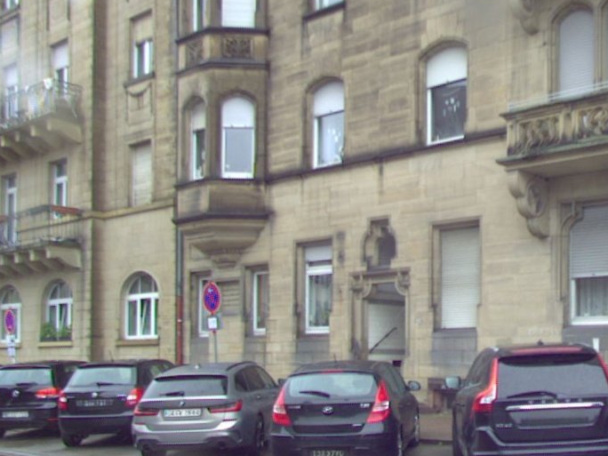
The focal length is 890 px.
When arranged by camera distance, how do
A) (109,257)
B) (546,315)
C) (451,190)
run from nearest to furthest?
(546,315)
(451,190)
(109,257)

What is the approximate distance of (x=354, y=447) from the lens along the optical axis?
1106 centimetres

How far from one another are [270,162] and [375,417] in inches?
464

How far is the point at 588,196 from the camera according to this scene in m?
15.4

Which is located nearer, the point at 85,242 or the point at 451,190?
the point at 451,190

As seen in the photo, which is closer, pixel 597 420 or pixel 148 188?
pixel 597 420

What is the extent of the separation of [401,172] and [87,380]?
293 inches

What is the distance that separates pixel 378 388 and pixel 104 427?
20.7 ft

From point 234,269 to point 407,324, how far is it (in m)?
5.87

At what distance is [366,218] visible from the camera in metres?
19.5

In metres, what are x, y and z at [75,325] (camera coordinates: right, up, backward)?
(-6.71, -2.89, -27.68)

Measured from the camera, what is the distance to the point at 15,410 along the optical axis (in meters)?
17.8

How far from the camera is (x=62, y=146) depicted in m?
29.1

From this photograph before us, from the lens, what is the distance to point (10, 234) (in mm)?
32357

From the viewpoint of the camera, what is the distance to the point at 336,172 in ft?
66.9

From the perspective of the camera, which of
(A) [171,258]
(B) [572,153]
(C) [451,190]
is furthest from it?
(A) [171,258]

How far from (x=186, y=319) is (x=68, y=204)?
664 centimetres

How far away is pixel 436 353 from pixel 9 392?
8.29 meters

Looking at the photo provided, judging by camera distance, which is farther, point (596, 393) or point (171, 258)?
point (171, 258)

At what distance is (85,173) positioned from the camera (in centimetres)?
2787

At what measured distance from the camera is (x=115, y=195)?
90.0 ft

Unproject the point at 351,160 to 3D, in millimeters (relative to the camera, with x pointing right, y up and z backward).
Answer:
(1108, 1461, -20231)

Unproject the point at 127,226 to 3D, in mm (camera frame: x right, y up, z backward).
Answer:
(-4960, -21, -26813)
